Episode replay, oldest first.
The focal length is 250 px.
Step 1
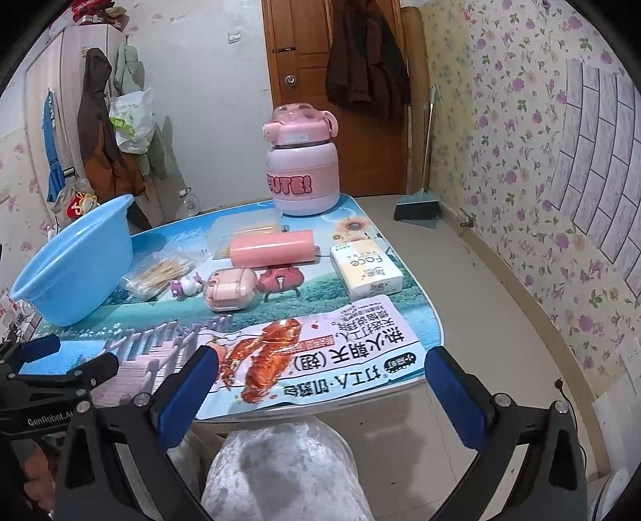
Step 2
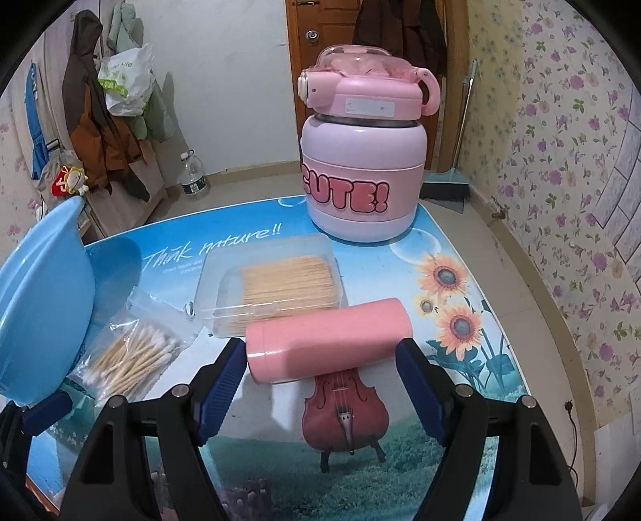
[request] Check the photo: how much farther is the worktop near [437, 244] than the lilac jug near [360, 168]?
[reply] Depth difference is 55mm.
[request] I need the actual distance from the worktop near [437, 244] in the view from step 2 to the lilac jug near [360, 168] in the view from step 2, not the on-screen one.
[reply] Roughly 107mm.
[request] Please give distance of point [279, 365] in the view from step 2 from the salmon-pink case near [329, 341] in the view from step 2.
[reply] 27mm or so.
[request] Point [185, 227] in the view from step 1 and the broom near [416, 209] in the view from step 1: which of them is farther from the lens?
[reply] The broom near [416, 209] in the view from step 1 is further away.
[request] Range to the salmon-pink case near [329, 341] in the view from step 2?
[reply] Close to 116mm.
